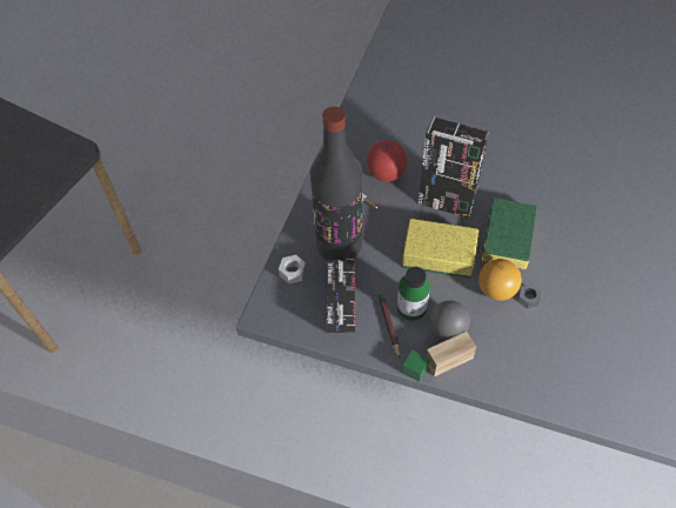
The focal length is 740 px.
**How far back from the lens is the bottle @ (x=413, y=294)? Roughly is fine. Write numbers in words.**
One thousand ninety-six millimetres

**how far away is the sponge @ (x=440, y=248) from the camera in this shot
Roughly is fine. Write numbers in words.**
One thousand one hundred eighty-one millimetres

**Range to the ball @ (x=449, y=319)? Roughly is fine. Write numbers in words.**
One thousand eighty-nine millimetres

